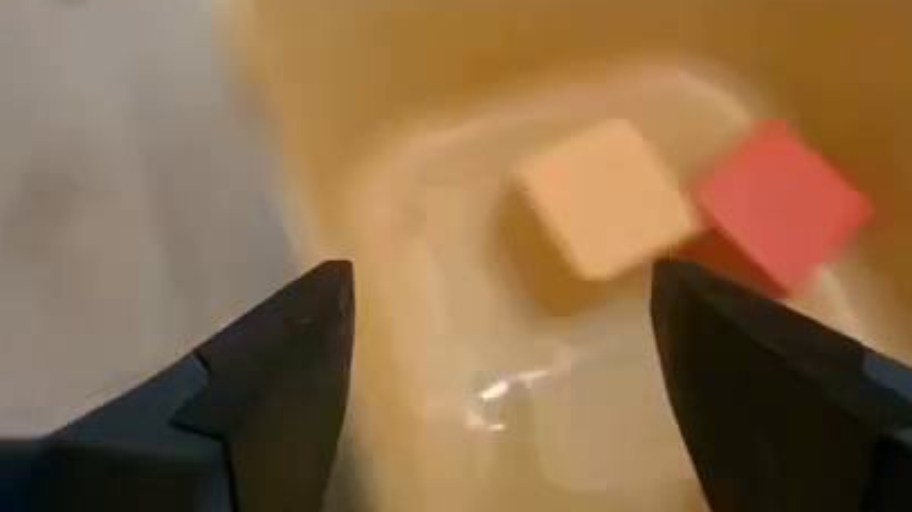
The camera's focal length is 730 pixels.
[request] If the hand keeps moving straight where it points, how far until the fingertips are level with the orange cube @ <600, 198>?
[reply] Around 0.042 metres.
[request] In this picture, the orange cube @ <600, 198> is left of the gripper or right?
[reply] Right.
